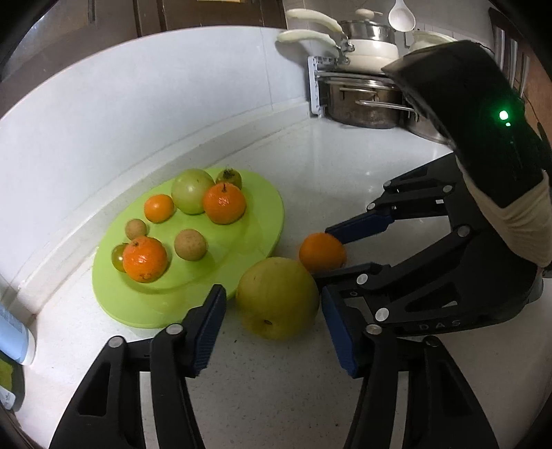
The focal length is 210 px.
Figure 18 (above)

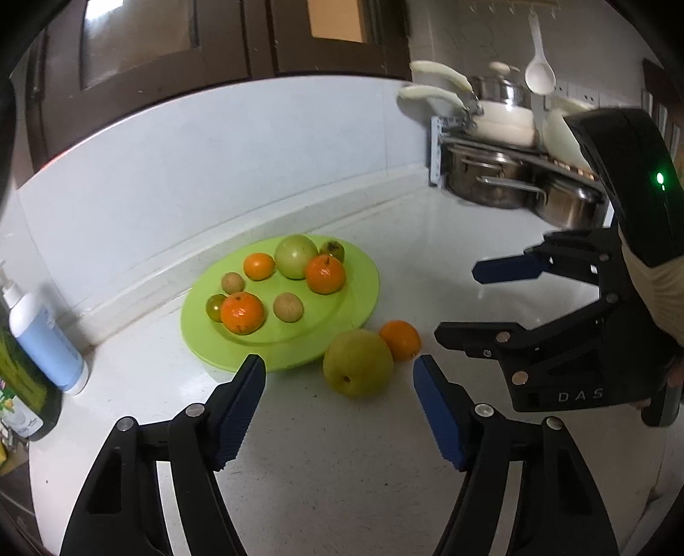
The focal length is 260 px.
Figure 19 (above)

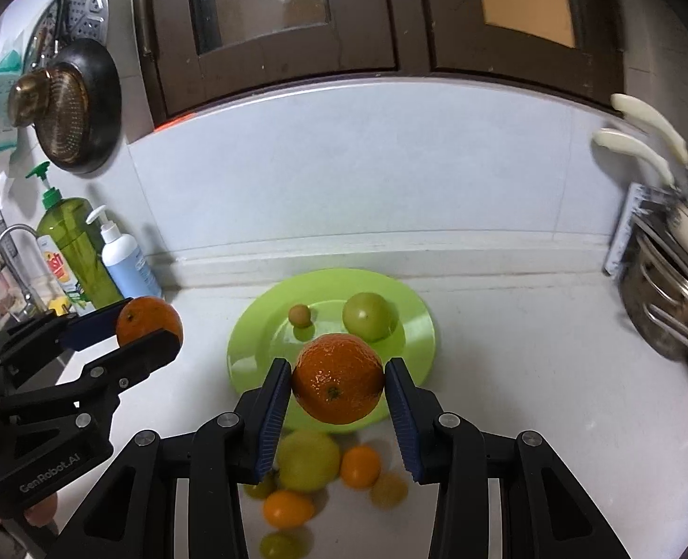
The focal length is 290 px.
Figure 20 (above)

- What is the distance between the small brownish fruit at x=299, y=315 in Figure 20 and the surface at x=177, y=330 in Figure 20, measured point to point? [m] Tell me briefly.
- Estimated: 0.185 m.
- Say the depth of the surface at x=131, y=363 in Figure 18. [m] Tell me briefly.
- 0.057 m or so.
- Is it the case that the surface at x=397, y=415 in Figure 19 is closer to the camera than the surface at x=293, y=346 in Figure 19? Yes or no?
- Yes
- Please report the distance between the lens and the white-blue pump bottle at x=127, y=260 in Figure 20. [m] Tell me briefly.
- 0.309 m.
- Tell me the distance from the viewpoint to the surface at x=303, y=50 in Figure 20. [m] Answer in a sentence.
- The depth is 0.276 m.
